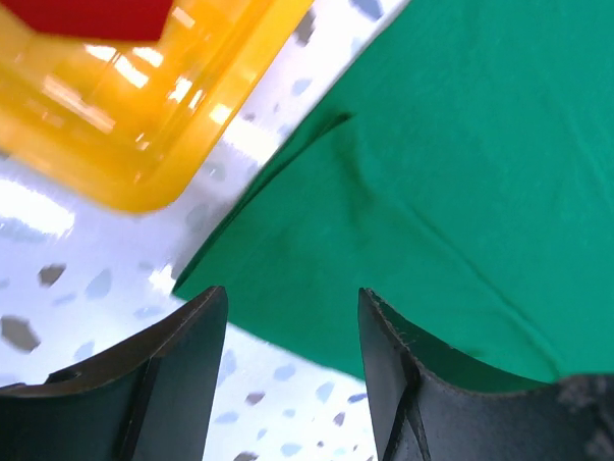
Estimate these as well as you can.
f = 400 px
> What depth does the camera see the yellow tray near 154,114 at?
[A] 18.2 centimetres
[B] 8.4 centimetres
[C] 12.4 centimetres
A
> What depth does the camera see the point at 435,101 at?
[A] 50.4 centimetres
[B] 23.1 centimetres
B
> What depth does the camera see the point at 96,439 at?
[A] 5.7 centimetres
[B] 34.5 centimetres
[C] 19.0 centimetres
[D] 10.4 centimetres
A
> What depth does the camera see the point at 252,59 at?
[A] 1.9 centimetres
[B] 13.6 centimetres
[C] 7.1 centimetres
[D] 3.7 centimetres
B
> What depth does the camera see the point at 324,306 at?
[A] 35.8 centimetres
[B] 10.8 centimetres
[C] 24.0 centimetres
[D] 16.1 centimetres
C
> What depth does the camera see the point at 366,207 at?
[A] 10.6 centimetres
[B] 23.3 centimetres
B
